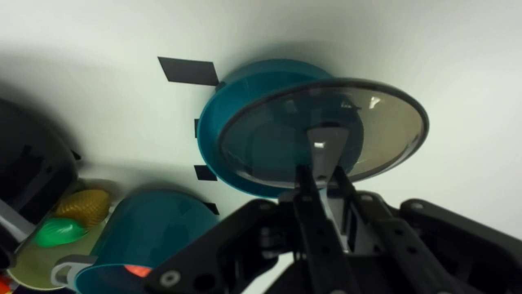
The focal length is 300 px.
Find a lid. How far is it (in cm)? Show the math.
Pixel: (356, 114)
Opposite edges: (218, 144), (427, 120)
Size in the image = √((427 − 218)² + (144 − 120)²) = 210 px
Real size ≈ 11.0 cm
Depth = focal length × real size / size in the image = 300 × 11.0 / 210 = 15.7 cm
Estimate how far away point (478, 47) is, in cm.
18.4
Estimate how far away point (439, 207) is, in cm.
12.0
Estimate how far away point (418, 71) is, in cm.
19.6
